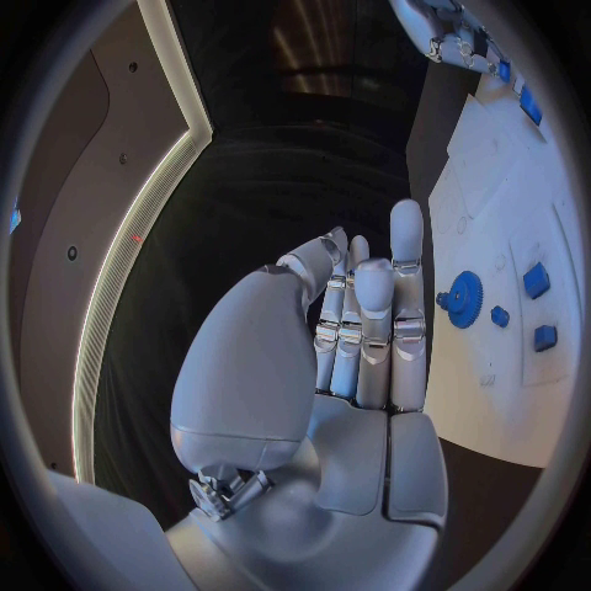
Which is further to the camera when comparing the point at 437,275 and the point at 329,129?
the point at 329,129

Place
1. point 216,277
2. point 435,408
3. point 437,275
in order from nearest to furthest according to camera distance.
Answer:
point 435,408 < point 437,275 < point 216,277

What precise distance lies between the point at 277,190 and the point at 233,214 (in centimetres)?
25.1

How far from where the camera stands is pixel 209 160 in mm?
988

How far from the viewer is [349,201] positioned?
27.91 inches

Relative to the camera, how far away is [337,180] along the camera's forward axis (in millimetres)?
750

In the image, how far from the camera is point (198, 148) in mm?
1026

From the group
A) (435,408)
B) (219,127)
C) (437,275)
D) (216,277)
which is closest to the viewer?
(435,408)

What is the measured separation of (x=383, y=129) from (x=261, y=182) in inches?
31.17

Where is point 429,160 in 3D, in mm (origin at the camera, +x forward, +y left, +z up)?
(305, -350, 290)

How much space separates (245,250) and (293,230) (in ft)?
0.745

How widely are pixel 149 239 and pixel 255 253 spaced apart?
0.924m

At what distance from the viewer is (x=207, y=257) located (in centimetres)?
75.5

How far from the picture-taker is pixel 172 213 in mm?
911

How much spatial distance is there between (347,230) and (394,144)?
2.160 feet

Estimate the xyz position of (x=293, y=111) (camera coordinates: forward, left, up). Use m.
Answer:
(0.883, 0.028, 1.023)

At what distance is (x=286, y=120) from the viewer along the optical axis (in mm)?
943

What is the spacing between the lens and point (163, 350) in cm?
67.9

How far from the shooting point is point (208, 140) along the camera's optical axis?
1.062m

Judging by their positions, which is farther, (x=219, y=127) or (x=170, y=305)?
(x=219, y=127)

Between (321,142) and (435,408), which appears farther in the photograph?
(321,142)

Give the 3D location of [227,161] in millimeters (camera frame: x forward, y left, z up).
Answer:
(937, 480, 732)

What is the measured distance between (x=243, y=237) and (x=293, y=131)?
723mm
